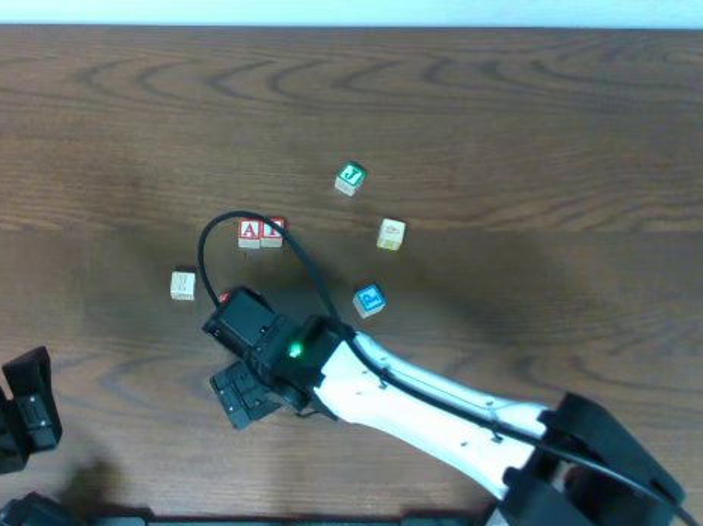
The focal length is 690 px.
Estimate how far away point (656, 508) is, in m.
0.444
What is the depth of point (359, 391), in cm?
53.5
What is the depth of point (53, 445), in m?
0.486
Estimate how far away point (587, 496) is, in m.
0.460
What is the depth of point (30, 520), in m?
0.682
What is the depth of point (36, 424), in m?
0.478
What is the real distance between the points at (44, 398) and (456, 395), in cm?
28.8
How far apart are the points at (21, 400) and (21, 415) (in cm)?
1.3
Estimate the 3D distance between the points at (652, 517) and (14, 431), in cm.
41.9
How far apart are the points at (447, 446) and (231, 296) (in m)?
0.248
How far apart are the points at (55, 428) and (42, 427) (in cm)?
0.9
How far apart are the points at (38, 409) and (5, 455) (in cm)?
3.7
